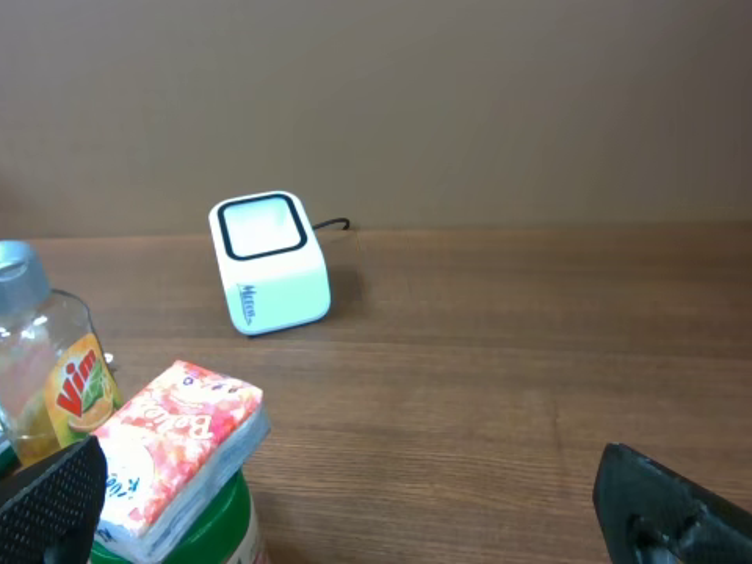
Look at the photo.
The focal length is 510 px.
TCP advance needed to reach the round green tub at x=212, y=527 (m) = 0.060
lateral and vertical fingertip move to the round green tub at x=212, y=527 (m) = left: 0.051 / down: 0.089
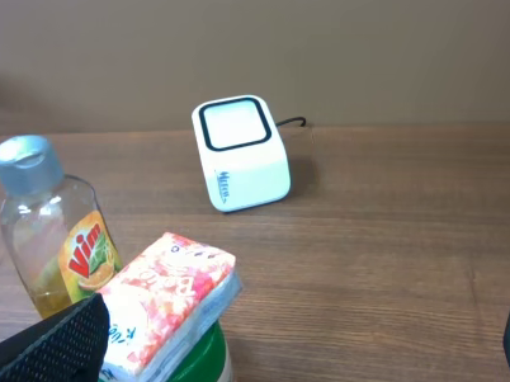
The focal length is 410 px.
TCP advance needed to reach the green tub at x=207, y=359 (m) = 0.067
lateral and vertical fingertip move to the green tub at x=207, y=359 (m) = left: 0.048 / down: 0.093
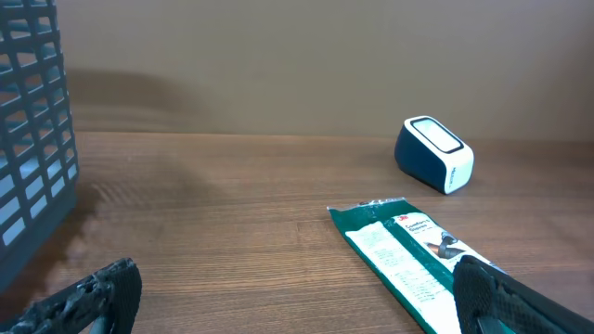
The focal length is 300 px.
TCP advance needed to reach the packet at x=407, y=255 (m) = 0.189
